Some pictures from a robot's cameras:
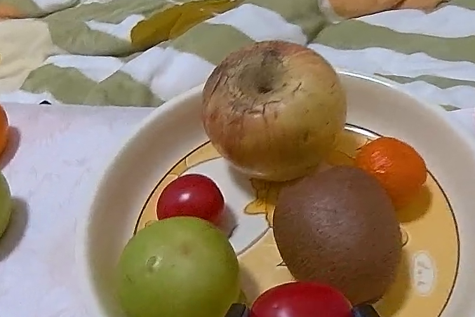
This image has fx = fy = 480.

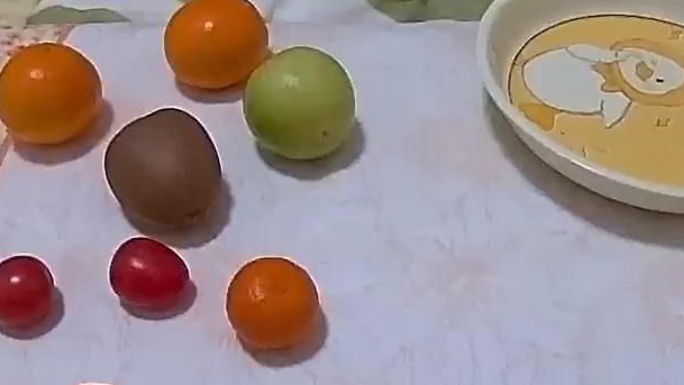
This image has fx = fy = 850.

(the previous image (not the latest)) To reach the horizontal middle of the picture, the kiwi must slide left.
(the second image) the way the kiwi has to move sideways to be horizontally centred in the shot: right.
